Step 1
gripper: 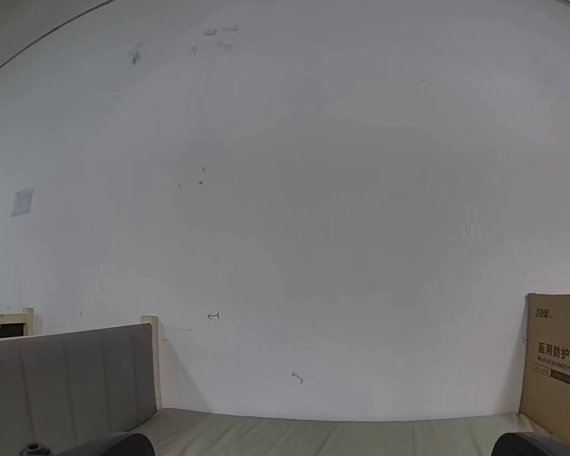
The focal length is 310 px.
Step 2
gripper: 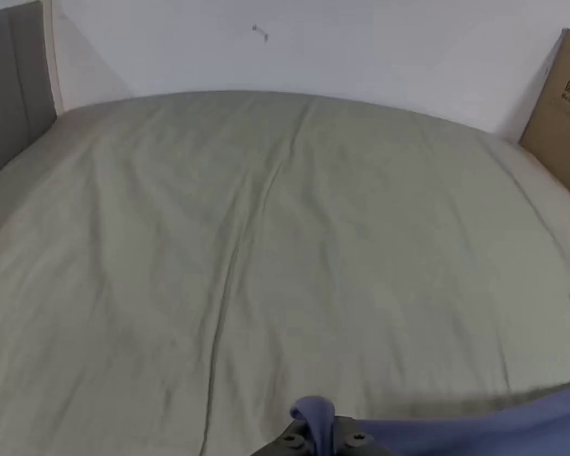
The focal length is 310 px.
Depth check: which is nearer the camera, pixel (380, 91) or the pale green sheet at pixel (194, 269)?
The pale green sheet at pixel (194, 269)

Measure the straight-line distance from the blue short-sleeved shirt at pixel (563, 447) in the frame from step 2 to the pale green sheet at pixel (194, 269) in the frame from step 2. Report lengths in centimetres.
Approximately 38.5 centimetres

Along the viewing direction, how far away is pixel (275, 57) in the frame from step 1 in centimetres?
Approximately 139.0 centimetres

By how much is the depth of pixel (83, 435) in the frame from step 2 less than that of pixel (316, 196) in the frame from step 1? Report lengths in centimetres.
103.6 centimetres

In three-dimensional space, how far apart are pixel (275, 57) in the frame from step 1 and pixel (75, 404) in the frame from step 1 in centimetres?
Approximately 157.8 centimetres

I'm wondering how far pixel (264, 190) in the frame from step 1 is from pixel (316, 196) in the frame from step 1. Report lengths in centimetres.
Approximately 20.7 centimetres

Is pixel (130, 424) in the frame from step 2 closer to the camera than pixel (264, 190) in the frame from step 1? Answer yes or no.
Yes

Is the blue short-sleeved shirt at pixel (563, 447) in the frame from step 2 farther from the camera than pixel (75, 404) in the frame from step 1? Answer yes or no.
No

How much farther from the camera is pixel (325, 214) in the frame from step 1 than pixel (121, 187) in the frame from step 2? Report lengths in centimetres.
77.4 centimetres

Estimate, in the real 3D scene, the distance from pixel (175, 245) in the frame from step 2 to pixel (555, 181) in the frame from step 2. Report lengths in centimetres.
Approximately 98.1 centimetres

